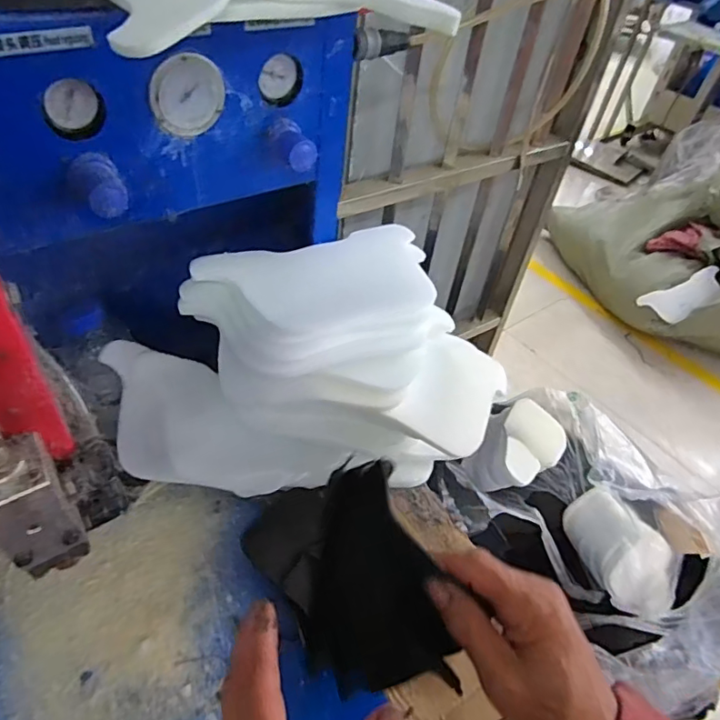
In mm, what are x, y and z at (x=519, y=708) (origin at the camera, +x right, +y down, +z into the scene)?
(85, 188, 299)

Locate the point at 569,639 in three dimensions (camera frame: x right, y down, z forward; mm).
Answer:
(113, 152, 303)

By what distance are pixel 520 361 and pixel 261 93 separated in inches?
58.37

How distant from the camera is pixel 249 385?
490 millimetres

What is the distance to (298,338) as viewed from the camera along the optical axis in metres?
0.48

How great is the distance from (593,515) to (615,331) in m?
1.23

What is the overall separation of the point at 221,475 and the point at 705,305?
5.522 ft

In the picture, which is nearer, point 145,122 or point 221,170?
point 145,122

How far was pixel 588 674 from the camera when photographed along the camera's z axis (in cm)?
30.1

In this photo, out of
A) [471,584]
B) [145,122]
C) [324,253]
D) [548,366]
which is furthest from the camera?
[548,366]

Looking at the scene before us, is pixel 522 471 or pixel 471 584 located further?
pixel 522 471

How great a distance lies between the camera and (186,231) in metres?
0.60

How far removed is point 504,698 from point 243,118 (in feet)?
1.45

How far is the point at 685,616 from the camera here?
2.536 feet

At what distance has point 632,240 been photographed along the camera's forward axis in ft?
6.31

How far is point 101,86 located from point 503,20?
1.950 ft

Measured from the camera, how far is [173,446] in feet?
1.82

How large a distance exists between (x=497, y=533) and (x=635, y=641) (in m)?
0.23

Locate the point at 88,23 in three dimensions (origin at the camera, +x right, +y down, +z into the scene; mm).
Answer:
(-175, -217, 330)

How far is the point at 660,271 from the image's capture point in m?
1.82

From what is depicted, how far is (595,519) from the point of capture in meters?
0.80

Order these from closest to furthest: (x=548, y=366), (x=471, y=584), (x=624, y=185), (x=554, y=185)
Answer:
(x=471, y=584) < (x=554, y=185) < (x=548, y=366) < (x=624, y=185)

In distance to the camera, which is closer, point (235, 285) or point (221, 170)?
point (221, 170)
